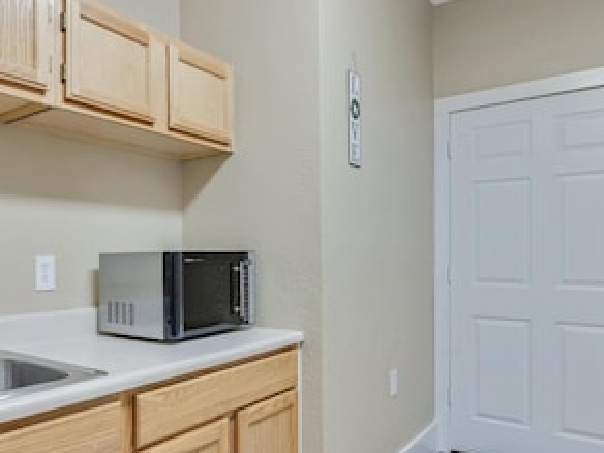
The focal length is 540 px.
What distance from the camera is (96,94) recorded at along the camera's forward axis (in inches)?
63.0

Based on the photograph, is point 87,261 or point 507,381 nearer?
point 87,261

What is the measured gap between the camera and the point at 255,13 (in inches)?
87.9

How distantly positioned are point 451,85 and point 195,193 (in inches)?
68.3

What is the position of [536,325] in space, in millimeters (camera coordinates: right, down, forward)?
(1148, 523, 3102)

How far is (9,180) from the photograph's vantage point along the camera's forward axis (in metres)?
1.63

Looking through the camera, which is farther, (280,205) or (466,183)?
(466,183)

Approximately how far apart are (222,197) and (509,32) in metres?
1.90

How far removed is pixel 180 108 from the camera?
1.95 metres

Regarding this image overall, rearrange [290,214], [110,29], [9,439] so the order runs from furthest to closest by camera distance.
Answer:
[290,214], [110,29], [9,439]

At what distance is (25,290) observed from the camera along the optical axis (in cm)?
166

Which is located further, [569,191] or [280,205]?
[569,191]

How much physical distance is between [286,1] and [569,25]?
64.7 inches

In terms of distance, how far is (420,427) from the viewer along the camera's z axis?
3.03 m

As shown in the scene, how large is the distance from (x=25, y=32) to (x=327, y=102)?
1114 millimetres

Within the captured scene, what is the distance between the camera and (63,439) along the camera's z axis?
109cm

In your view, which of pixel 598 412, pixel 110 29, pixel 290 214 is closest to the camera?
pixel 110 29

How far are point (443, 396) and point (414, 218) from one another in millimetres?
1051

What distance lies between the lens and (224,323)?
6.45 feet

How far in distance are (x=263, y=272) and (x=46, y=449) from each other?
1211 mm

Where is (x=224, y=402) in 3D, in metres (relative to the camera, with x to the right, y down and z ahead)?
(-0.25, 0.54, 1.61)

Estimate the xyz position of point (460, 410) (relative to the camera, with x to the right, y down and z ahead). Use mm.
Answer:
(832, 1036, 3241)

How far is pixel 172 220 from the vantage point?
2.32m
